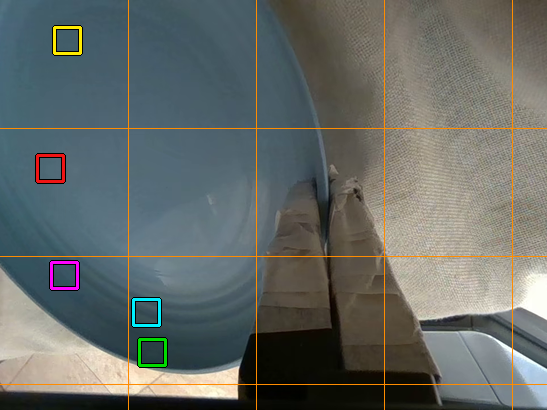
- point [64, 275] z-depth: 198 millimetres
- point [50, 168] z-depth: 189 millimetres
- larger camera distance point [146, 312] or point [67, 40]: point [146, 312]
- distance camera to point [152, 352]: 187 millimetres
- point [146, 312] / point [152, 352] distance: 21 millimetres
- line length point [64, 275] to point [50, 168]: 56 millimetres
